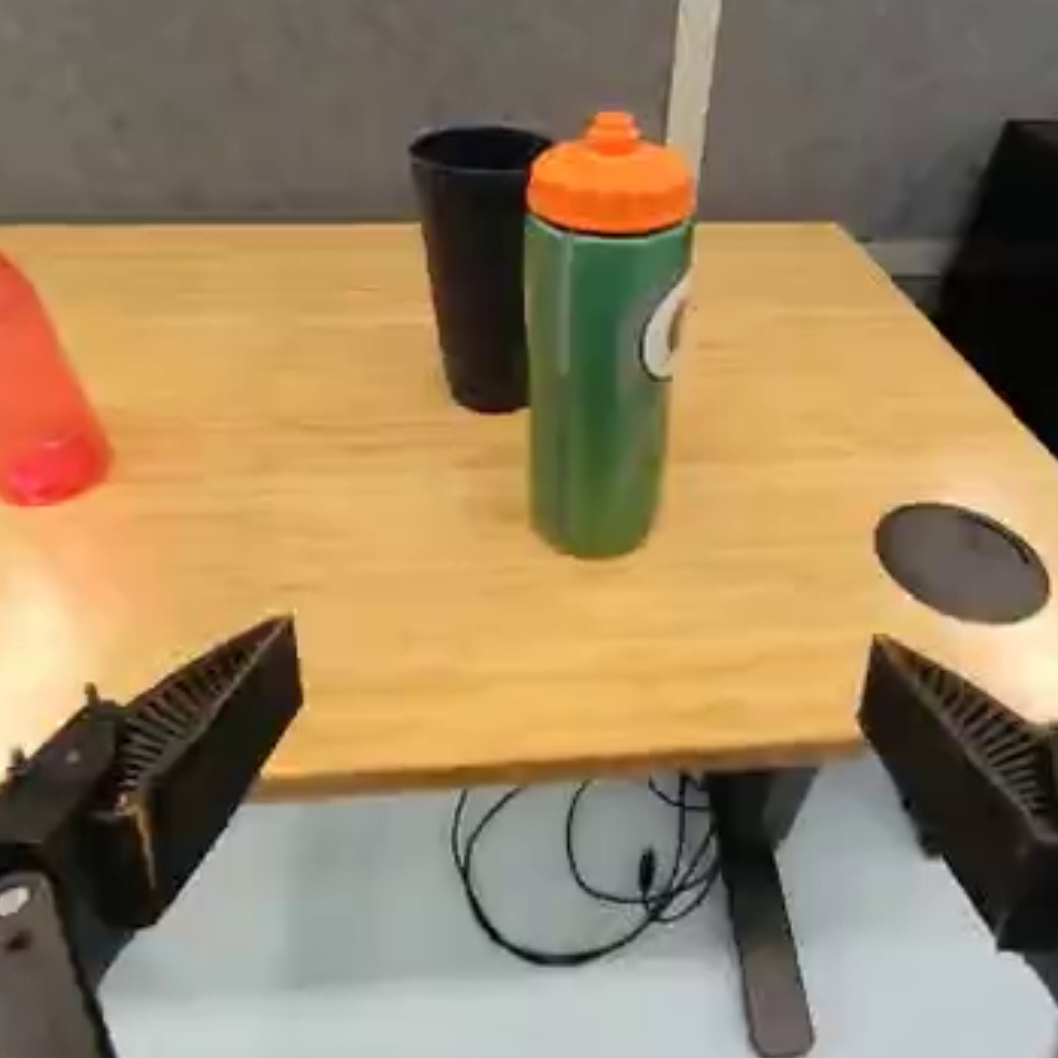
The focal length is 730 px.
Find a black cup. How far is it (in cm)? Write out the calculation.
Location: (474, 271)
Opposite edges: (456, 401), (482, 127)
Size in the image = √((482 - 456)² + (401 - 127)²) = 275 px
True size ≈ 17.1 cm
Distance from the camera = focal length × true size / size in the image = 730 × 17.1 / 275 = 45.4 cm
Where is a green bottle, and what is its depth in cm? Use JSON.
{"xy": [601, 398], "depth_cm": 32.8}
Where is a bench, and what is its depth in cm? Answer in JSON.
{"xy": [341, 650], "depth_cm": 34.5}
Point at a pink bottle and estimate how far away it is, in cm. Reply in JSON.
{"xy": [1, 368], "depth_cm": 36.1}
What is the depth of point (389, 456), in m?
0.456
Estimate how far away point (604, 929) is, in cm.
85.5
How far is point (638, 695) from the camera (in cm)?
33.1
